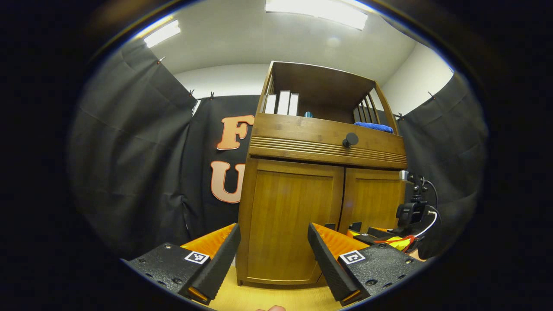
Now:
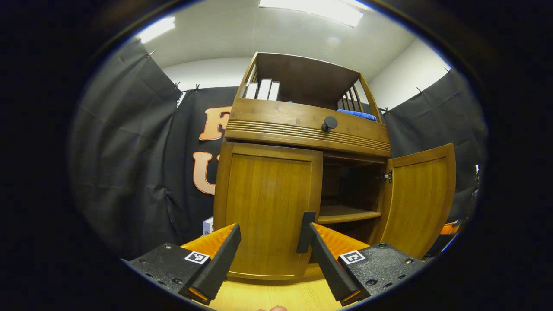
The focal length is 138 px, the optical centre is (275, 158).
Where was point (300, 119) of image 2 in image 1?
[321, 135]
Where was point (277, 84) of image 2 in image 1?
[296, 96]
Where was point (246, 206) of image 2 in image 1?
[270, 219]
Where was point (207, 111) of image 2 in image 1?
[224, 120]
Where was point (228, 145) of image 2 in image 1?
[253, 161]
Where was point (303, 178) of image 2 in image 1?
[325, 193]
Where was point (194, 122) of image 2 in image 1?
[210, 130]
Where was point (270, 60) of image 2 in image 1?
[286, 70]
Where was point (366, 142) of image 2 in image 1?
[384, 156]
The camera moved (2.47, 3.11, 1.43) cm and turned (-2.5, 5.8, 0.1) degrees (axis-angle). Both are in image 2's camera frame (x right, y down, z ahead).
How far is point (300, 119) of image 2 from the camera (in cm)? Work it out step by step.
Match in image 1: (321, 135)
Lens distortion: too large to triangulate
Estimated depth: about 36.5 cm
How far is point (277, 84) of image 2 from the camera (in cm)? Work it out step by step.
Match in image 1: (296, 96)
Lens distortion: too large to triangulate
Estimated depth: about 47.5 cm
